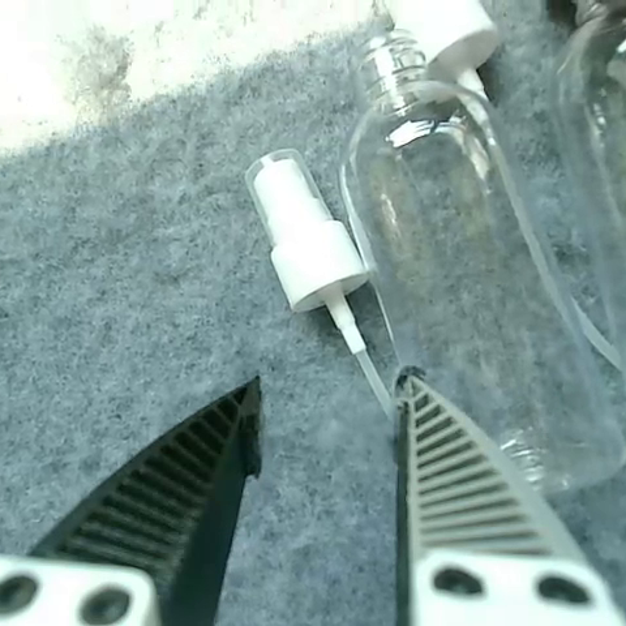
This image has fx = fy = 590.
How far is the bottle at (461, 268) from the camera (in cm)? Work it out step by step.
Actual size ≈ 4.4 cm
Edges: (379, 300), (538, 239)
Apparent size = √((538 - 379)² + (300 - 239)²) = 170 px
Depth = focal length × actual size / apparent size = 590 × 4.4 / 170 = 15.3 cm
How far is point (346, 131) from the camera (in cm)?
17.1
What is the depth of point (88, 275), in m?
0.187
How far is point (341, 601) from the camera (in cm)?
16.3
